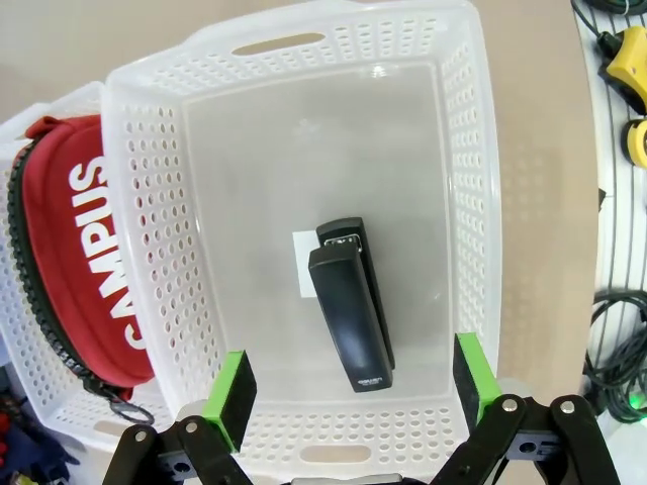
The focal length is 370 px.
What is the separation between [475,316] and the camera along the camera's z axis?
8.25 inches

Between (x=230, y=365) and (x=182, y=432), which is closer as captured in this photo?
(x=182, y=432)

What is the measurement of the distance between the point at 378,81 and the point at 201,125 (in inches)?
5.13

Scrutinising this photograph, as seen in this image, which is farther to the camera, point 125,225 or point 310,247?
point 310,247

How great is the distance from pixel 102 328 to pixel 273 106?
0.647 ft

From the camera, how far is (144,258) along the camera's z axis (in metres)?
0.213

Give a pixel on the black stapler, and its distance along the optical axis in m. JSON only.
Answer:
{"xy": [351, 303], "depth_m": 0.208}

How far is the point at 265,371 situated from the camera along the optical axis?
0.294 metres

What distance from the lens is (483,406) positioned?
0.091 m

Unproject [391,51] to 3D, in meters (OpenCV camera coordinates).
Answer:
(0.042, -0.123, 0.204)

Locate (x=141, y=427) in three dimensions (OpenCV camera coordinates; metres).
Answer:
(-0.056, 0.054, 0.092)

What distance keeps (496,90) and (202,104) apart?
0.688ft

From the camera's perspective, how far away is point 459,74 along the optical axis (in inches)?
7.09

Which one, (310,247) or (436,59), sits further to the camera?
(310,247)

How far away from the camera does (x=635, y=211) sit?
33.5 centimetres

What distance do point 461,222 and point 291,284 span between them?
0.423 ft

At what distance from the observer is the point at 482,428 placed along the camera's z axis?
77 mm

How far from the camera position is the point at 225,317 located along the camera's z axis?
0.942ft
